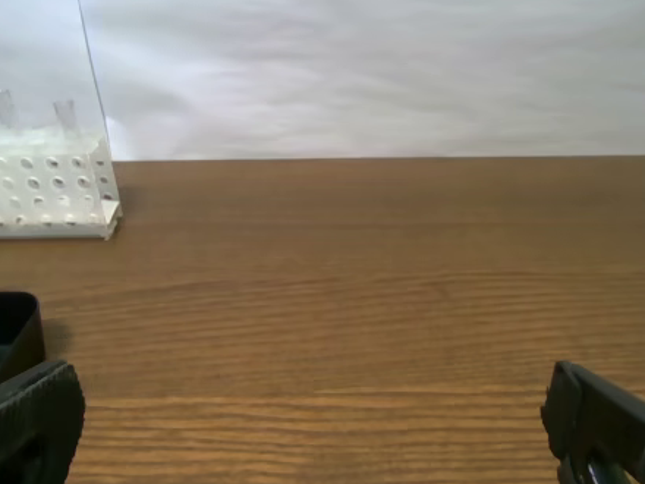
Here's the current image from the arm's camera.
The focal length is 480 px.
How far is the point at column 364, row 431 away from the point at column 100, row 204?
A: 585 millimetres B: 312 millimetres
B
Is the point at column 427, row 351 nearer the camera than the point at column 100, row 204, or is it the reverse?
A: the point at column 427, row 351 B: the point at column 100, row 204
A
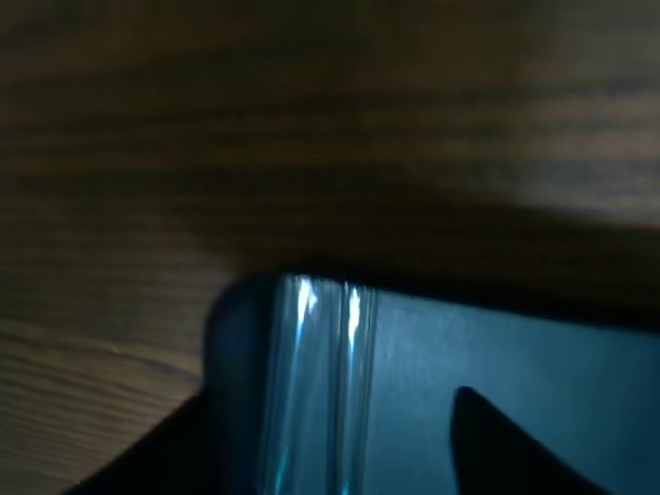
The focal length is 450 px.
How far is the point at column 168, row 106 away from the point at column 253, row 354?
A: 31 millimetres B: 54 millimetres C: 94 millimetres
C
Is the point at column 535, row 105 nearer the camera than the point at column 30, row 292, or is it the reverse?
A: the point at column 30, row 292 B: the point at column 535, row 105
B
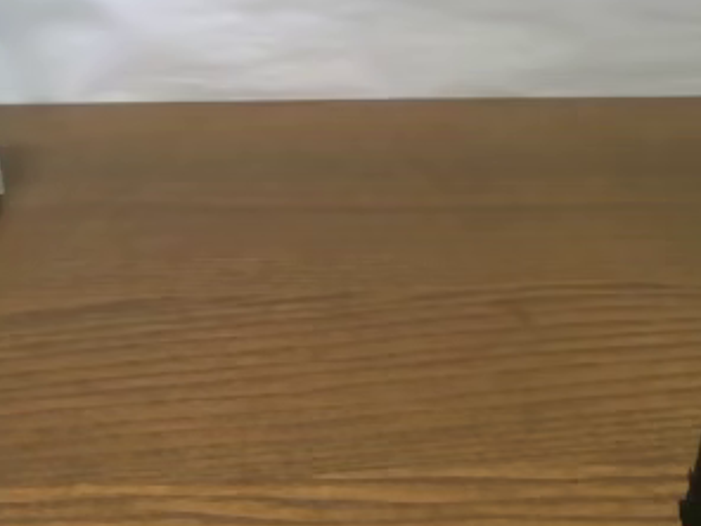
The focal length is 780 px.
How far is the point at column 427, row 396 away from the point at column 522, row 245?
A: 247 millimetres B: 51 millimetres C: 146 millimetres D: 86 millimetres
C
Is the point at column 427, row 396 nearer the camera than the point at column 233, row 152, or is it the reverse?
A: the point at column 233, row 152 B: the point at column 427, row 396
B
